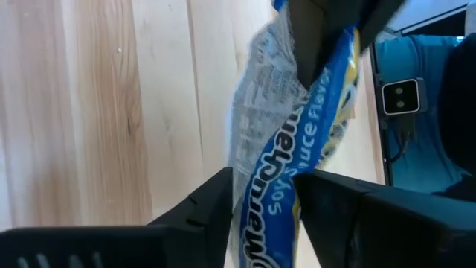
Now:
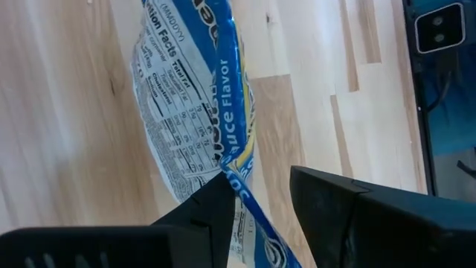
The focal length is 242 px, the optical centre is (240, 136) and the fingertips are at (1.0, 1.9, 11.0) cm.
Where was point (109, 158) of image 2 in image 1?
[117, 191]
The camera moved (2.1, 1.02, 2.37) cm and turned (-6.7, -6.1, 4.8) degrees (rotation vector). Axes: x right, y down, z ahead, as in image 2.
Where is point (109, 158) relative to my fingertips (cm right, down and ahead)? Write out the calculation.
Same point in image 1: (117, 191)
Lens distortion: small
Without the rotation = (117, 191) rotated by (6.7, 6.1, -4.8) degrees = (153, 168)
Parallax in x = 153 - 109 = 44 px
Pixels from centre = 153 - 240 = -87 px
Depth = (focal length * move right - pixels from centre * move ahead) / parallax = (242 * 2.1 - (-87) * 2.37) / 44 = (508.2 - (-206.19)) / 44 = 714.39 / 44 = 16.2 cm
Right of the camera = (x - centre x) * depth / focal length = (109 - 240) * 16.2 / 242 = -8.8 cm
Down from the camera = (y - centre y) * depth / focal length = (158 - 136) * 16.2 / 242 = 1.5 cm
From the fingertips = (right, down, depth) - fingertips = (-8.8, 1.5, 16.2) - (1.0, 1.9, 11.0) = (-9.8, -0.4, 5.2) cm
Between the fingers? no
